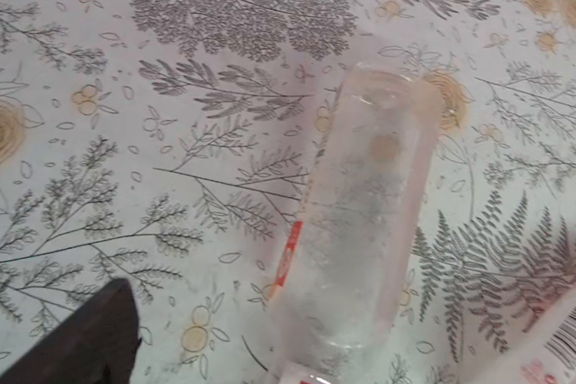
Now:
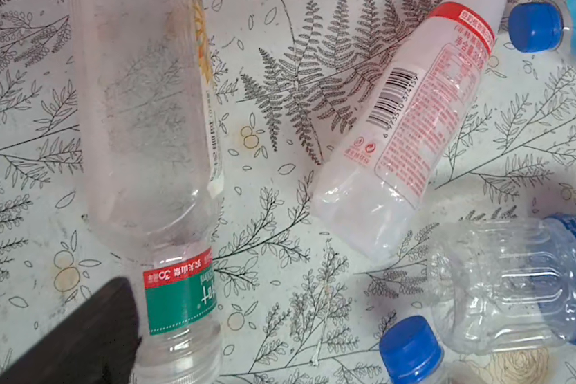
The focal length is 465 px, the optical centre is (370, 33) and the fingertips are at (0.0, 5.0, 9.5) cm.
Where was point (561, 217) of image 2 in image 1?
out of view
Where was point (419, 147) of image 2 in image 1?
out of view
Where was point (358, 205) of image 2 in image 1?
out of view
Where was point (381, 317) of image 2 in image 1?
out of view
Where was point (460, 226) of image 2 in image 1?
out of view
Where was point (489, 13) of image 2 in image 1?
out of view
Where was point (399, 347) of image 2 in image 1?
out of view
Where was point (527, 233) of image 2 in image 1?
out of view
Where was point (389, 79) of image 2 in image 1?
[573, 313]
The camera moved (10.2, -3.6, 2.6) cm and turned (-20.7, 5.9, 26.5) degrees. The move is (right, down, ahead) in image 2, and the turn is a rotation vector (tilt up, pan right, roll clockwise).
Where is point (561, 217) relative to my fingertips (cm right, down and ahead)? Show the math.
Match in image 1: out of view, so can't triangulate
Depth by eye ≈ 27.2 cm
Right of the camera ≈ 11.2 cm
Down from the camera ≈ 10.1 cm
From the fingertips = (right, down, depth) - fingertips = (11.2, 10.1, 27.2) - (0.0, 5.0, 9.5) = (11.2, 5.1, 17.7) cm
If I closed now, would that point be between the fingertips? no
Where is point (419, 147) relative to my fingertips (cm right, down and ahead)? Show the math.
Match in image 1: out of view, so can't triangulate
Depth by eye ≈ 24.4 cm
Right of the camera ≈ 2.6 cm
Down from the camera ≈ 5.6 cm
From the fingertips = (right, down, depth) - fingertips = (2.6, 5.6, 24.4) - (0.0, 5.0, 9.5) = (2.6, 0.6, 14.9) cm
If I closed now, would that point be between the fingertips? no
